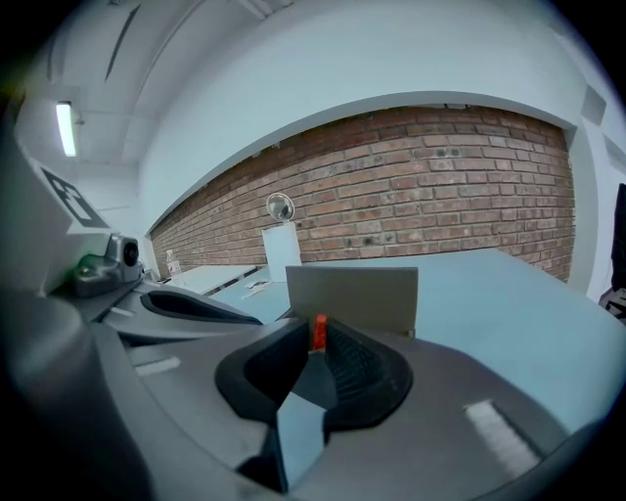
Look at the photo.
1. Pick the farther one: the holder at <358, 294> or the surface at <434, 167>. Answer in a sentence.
In this photo, of the holder at <358, 294> and the surface at <434, 167>, the more distant one is the surface at <434, 167>.
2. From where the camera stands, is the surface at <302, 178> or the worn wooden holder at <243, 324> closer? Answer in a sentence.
I can't see the worn wooden holder here.
